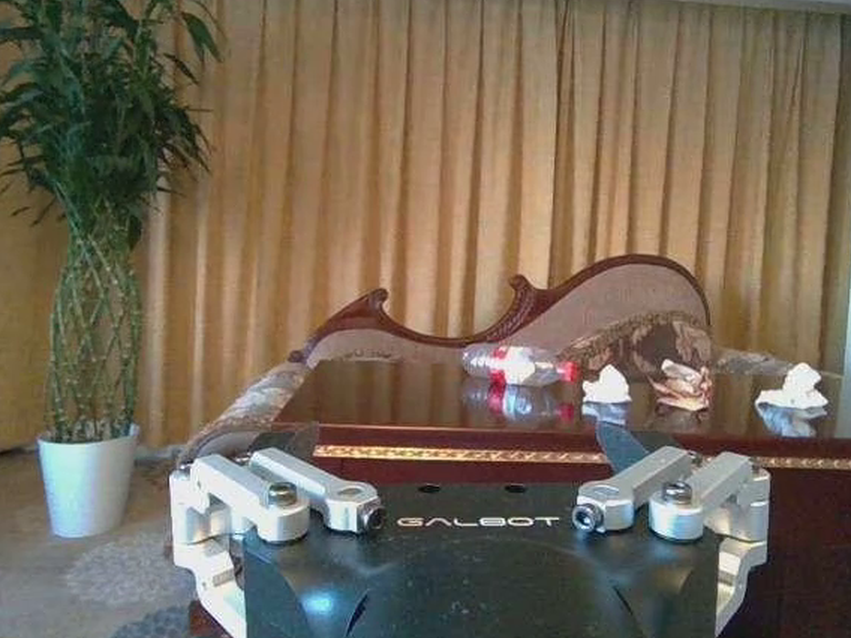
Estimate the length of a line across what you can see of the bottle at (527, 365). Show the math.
Real size ≈ 20.4 cm
Edges: (461, 360), (576, 370)
Apparent size = √((576 - 461)² + (370 - 360)²) = 115 px
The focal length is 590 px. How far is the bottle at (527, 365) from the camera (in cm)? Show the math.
Distance = focal length × real size / apparent size = 590 × 20.4 / 115 = 104.7 cm
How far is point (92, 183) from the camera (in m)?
2.038
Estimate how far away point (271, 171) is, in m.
2.794
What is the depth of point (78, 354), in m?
2.178
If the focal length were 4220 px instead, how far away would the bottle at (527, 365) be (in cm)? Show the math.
Distance = focal length × real size / apparent size = 4220 × 20.4 / 115 = 748.6 cm
